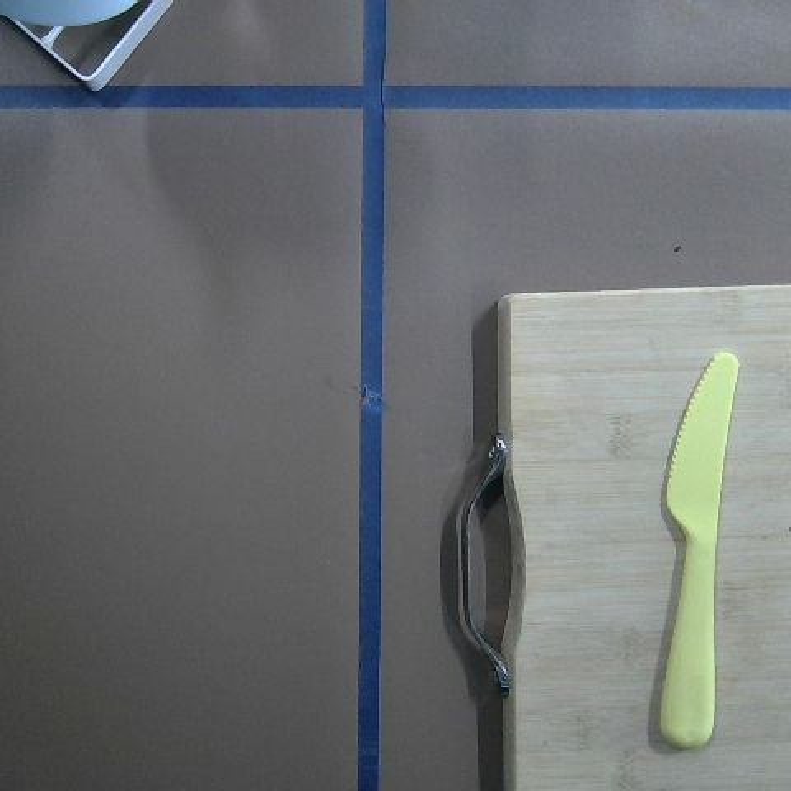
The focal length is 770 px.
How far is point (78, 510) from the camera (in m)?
0.350
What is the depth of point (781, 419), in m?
0.337
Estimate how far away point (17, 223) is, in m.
0.344
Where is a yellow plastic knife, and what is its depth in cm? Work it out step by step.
Location: (694, 561)
Endpoints: (680, 747), (705, 367)
Apparent span = sqrt((705 - 680)^2 + (747 - 367)^2) = 381 px
Physical span: about 16.9 cm
Depth = focal length * physical span / apparent span = 770 * 16.9 / 381 = 34.2 cm
